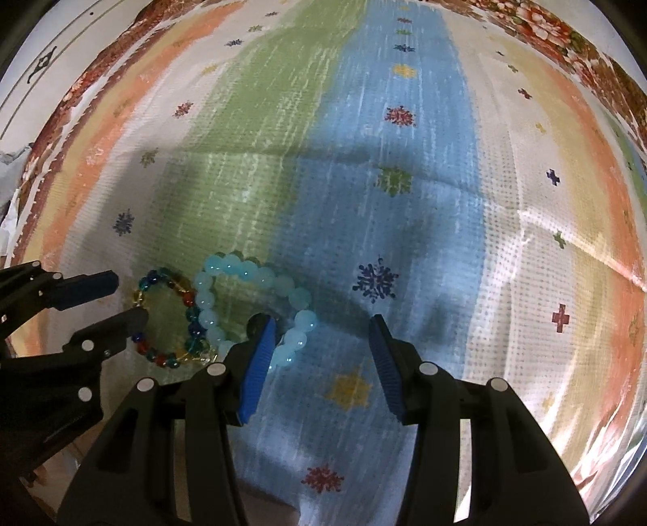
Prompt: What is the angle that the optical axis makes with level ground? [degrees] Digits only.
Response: 77

